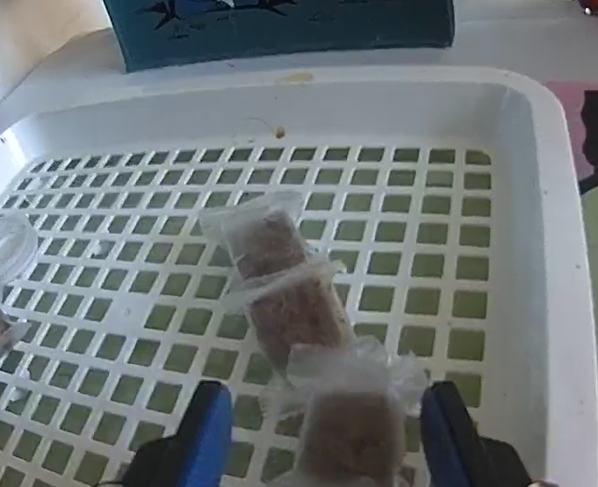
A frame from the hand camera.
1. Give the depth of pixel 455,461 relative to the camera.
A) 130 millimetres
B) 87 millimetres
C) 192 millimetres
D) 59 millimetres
B
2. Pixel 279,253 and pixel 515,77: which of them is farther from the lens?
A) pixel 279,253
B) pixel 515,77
B
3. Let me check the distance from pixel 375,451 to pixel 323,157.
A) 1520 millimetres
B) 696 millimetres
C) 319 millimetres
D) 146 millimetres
D
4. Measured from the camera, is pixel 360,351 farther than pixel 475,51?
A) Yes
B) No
B
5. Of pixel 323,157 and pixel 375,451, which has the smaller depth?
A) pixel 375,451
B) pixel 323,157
A
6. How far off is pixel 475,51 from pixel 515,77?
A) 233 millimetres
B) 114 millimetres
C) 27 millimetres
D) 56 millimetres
B
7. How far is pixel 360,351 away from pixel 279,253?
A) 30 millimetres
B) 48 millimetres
B
